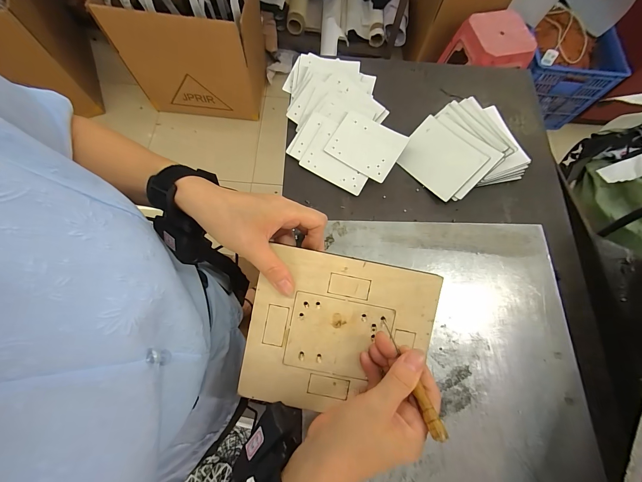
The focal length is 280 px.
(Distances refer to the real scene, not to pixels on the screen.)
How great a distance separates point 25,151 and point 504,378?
19.03 inches

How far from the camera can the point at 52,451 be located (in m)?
0.15

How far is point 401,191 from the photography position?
0.42 meters

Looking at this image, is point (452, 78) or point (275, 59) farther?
point (275, 59)

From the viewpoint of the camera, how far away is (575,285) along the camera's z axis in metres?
0.40

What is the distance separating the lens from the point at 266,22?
60.15 inches

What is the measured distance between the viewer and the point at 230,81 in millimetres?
1376

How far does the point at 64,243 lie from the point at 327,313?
0.689 ft

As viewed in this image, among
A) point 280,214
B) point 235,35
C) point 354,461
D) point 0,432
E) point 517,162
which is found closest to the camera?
point 0,432

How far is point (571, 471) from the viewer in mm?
297

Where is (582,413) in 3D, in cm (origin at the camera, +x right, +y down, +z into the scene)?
(29.1, 19.1, 31.3)

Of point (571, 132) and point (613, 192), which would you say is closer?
point (613, 192)

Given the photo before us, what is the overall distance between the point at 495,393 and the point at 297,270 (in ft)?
0.86

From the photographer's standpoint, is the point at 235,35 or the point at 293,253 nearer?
the point at 293,253

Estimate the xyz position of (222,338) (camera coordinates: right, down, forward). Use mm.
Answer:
(-128, 127, 365)

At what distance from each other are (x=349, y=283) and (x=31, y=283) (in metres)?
0.23

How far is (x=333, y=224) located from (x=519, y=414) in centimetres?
29.9

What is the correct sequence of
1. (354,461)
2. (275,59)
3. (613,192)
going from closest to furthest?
(354,461) → (613,192) → (275,59)

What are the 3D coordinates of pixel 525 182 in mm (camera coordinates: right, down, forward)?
(313, -89, 431)

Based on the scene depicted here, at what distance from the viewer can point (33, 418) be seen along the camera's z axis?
5.92 inches

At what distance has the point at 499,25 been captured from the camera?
1318mm

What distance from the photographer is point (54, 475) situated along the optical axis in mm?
155

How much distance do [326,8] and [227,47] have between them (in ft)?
2.41
